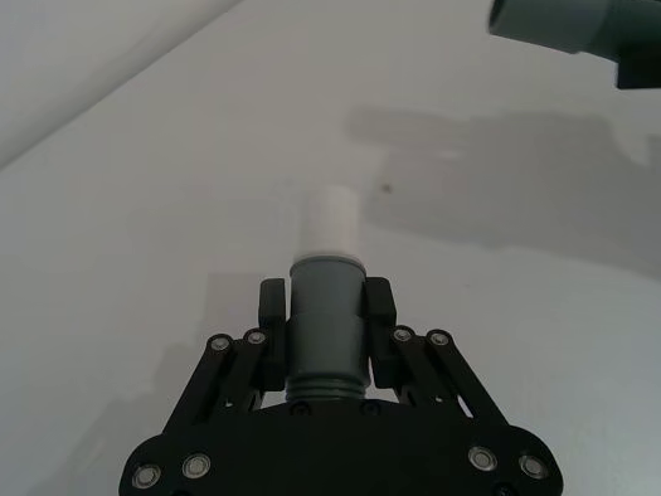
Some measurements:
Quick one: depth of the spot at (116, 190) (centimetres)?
About 18.6 centimetres.
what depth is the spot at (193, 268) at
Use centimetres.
About 17.6 centimetres.
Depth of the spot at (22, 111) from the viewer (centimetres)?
About 20.1 centimetres.
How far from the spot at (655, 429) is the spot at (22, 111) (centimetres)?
About 27.5 centimetres.
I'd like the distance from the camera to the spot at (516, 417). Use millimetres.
About 173 millimetres.
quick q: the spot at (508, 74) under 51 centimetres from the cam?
Yes.
